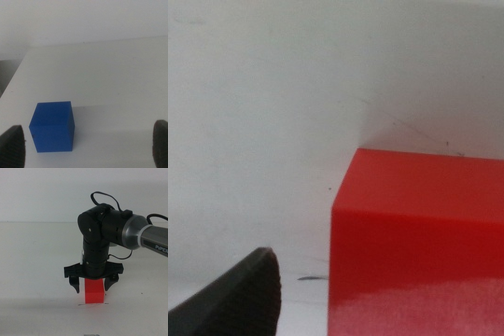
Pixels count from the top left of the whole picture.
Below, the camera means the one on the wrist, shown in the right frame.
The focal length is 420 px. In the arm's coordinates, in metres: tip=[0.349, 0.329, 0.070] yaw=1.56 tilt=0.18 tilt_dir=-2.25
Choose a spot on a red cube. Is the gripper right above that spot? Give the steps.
Red cube: at (438, 232)
Going straight down, the gripper lands at: (406, 279)
Gap right in the image ≈ 0.008 m
Gap up in the image ≈ 0.019 m
Image right, in the arm's axes = (cos(yaw), sin(yaw)) = (cos(1.56), sin(1.56)) = (0.011, 1.000)
Image up, in the arm's axes = (-sin(yaw), cos(yaw)) = (-1.000, 0.011)
Move = gap right × image right + gap up × image up = 0.008 × (0.011, 1.000) + 0.019 × (-1.000, 0.011) = (-0.019, 0.008) m
Goal = tip + move = (0.349, 0.329) + (-0.019, 0.008) = (0.330, 0.337) m
Distance to move = √((-0.019)² + 0.008²) = 0.021 m
Lined up (within 0.02 m)? 0.021 ≥ 0.02, so no
